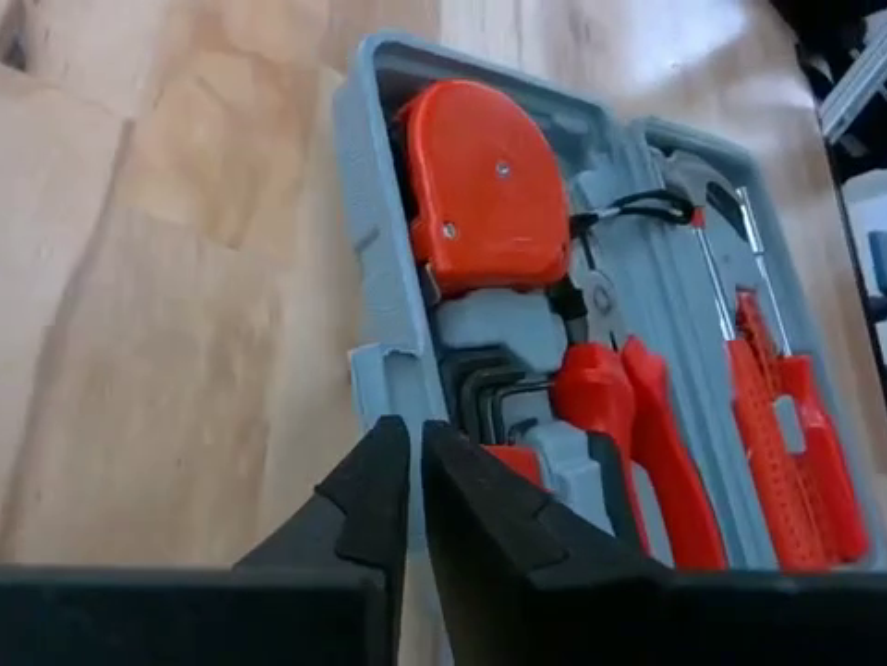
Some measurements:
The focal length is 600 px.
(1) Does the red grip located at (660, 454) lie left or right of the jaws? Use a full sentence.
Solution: With respect to the fingers, the red grip located at (660, 454) is located on the right.
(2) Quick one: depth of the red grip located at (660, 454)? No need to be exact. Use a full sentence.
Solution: The distance between the lens and the red grip located at (660, 454) is 16 cm.
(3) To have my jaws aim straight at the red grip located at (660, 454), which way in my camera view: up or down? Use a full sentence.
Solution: In the wrist camera frame, the gripper points at the red grip located at (660, 454) by going down.
